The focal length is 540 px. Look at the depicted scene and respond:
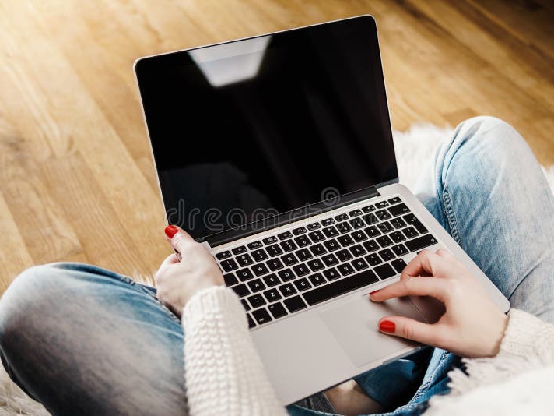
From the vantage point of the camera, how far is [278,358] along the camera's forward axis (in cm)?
69

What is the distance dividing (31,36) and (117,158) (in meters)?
0.73

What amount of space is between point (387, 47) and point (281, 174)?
1271mm

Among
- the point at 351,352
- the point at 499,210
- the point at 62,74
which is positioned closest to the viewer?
the point at 351,352

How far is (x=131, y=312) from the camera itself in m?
0.65

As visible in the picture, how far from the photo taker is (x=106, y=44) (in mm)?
1876

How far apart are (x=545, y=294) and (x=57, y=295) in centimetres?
66

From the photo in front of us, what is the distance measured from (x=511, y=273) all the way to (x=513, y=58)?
4.51 ft

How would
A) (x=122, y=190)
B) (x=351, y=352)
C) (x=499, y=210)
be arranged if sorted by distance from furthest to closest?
(x=122, y=190) > (x=499, y=210) > (x=351, y=352)

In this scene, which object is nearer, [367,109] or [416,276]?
[416,276]

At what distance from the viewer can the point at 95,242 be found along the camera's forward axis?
133cm

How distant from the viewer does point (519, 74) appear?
185 cm

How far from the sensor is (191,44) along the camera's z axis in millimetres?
1882

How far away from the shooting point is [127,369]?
1.96 ft

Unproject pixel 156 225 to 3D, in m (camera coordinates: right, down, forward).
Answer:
(-0.31, 0.04, 1.37)

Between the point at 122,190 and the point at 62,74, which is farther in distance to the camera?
the point at 62,74

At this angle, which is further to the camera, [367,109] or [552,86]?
[552,86]

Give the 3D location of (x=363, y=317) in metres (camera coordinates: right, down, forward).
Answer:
(0.12, 0.15, 0.74)

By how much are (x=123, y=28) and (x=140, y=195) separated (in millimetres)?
827

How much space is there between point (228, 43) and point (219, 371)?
46 cm

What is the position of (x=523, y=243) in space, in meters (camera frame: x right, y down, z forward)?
(0.37, 0.05, 0.81)

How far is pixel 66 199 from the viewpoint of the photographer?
1407mm

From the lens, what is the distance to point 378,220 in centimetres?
86
